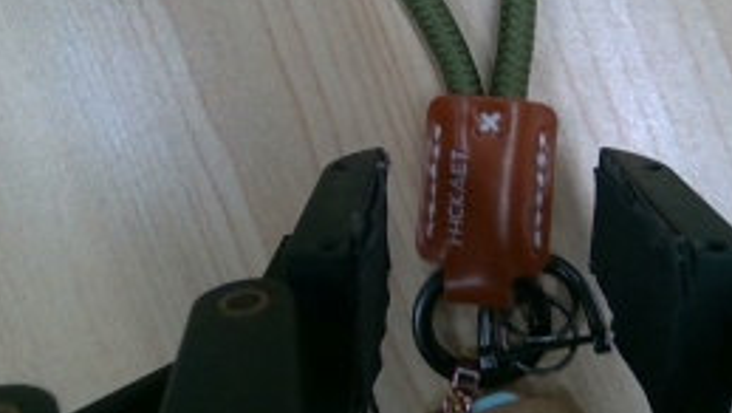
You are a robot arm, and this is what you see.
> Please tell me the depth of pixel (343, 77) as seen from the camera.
Estimated at 128 mm.
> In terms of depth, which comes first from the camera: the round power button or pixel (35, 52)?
This image doesn't seem to have a round power button in it.
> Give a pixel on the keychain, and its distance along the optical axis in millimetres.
(484, 207), 113 mm
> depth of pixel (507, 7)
The camera is 116 mm from pixel (507, 7).
